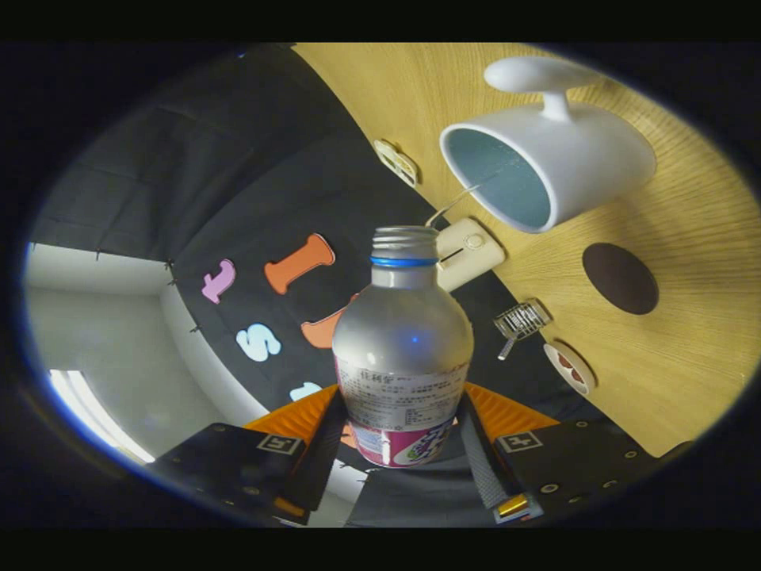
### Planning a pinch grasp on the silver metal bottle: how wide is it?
approximately 61 millimeters

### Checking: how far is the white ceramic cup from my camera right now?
approximately 76 millimeters

